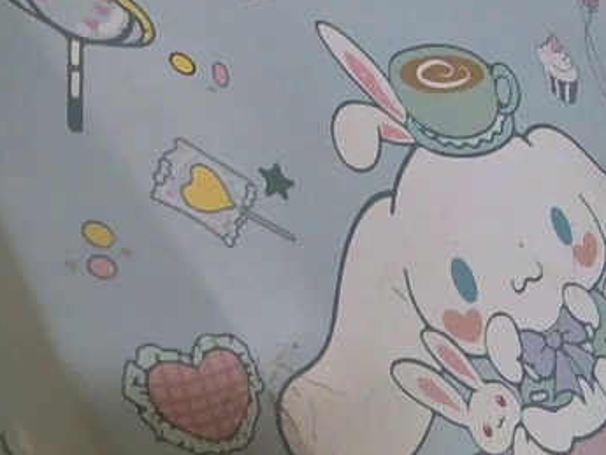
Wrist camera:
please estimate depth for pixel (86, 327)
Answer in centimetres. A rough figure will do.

8

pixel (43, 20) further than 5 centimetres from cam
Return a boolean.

true

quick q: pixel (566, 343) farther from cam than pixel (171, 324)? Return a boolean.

true

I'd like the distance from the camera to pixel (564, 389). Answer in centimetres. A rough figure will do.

12

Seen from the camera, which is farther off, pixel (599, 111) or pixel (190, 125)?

pixel (599, 111)

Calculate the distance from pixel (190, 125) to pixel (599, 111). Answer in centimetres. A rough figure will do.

10

